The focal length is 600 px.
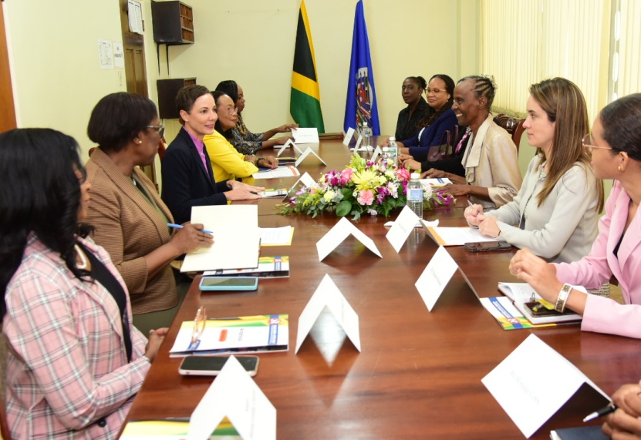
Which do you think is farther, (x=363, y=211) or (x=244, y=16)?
(x=244, y=16)

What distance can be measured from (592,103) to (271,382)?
13.1 ft

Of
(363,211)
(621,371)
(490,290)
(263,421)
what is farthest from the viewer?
(363,211)

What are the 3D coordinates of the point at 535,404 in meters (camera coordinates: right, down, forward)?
(0.39, 0.33, 1.06)

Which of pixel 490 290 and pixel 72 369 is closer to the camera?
pixel 72 369

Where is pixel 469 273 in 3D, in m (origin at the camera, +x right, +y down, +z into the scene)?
(0.46, 0.16, 1.80)

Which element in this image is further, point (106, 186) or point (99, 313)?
point (106, 186)

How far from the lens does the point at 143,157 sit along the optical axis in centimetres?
222

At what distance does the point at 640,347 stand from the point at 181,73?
663 cm

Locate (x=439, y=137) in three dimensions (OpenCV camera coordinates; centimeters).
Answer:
(90, -63, 445)

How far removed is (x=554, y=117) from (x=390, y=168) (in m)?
0.77

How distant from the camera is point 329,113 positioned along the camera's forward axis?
7396 mm

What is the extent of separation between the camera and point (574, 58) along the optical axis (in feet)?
15.1

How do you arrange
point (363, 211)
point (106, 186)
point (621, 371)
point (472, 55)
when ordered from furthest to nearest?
1. point (472, 55)
2. point (363, 211)
3. point (106, 186)
4. point (621, 371)

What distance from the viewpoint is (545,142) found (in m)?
2.22

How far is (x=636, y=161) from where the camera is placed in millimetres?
1525

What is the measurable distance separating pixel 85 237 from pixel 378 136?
4.95 metres

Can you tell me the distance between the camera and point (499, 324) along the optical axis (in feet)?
4.75

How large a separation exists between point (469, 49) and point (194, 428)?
265 inches

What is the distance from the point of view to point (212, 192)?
3.23 metres

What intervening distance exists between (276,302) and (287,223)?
0.92 meters

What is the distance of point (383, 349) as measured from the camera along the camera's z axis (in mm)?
1363

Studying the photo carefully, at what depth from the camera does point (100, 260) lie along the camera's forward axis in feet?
5.03
